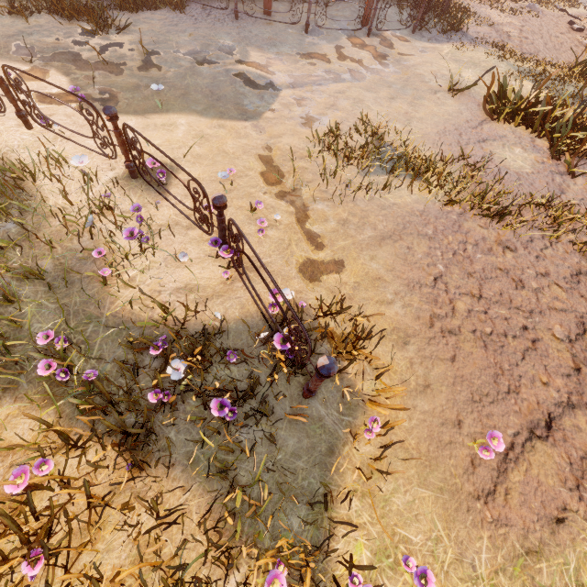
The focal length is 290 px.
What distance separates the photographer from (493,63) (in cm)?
866

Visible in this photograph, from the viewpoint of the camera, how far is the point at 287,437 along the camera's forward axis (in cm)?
281

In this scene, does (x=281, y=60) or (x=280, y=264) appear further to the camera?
(x=281, y=60)

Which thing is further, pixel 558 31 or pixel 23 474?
pixel 558 31

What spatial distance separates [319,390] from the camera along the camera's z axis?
3.08 meters

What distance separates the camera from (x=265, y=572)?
227 centimetres

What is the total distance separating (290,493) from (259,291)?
210 centimetres

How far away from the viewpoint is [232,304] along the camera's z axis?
346 centimetres

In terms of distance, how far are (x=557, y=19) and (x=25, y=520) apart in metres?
23.6

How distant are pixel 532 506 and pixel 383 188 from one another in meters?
4.39

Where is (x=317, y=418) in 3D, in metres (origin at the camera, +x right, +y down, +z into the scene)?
(0.24, 1.25, 2.93)

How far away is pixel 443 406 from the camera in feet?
10.3

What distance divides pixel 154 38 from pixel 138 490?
9.03 meters

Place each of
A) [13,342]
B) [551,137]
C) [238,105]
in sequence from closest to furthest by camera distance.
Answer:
[13,342]
[238,105]
[551,137]

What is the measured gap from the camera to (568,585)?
246 centimetres

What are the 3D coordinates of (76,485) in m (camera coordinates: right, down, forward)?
(-1.80, 1.60, 2.44)

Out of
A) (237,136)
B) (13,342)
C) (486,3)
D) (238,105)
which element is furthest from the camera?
(486,3)

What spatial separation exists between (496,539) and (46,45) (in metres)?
10.6

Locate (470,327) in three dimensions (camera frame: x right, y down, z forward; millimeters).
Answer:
(2246, 438, 3734)

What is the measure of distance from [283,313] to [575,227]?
569 centimetres

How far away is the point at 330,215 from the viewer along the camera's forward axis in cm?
454

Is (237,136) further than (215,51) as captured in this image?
No

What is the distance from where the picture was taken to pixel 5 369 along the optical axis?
2.96 m
